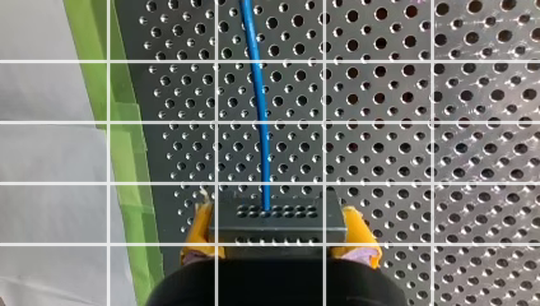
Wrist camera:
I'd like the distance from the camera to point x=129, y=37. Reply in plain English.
Roughly 13.0 in from the viewpoint.
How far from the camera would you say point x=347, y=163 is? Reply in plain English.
Roughly 12.7 in from the viewpoint.
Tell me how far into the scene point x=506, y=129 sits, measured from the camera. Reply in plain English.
Point x=506, y=129 sits about 11.1 in away.
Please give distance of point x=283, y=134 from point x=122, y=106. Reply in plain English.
~6.1 in
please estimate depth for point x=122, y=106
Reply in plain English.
Looks like 14.1 in.
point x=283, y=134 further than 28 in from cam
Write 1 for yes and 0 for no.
0
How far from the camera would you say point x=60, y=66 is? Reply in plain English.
Around 14.1 in.
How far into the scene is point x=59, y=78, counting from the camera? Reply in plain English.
About 14.4 in.
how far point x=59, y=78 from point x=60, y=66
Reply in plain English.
That's roughly 0.5 in.
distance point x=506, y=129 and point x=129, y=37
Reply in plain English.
They're about 12.1 in apart.
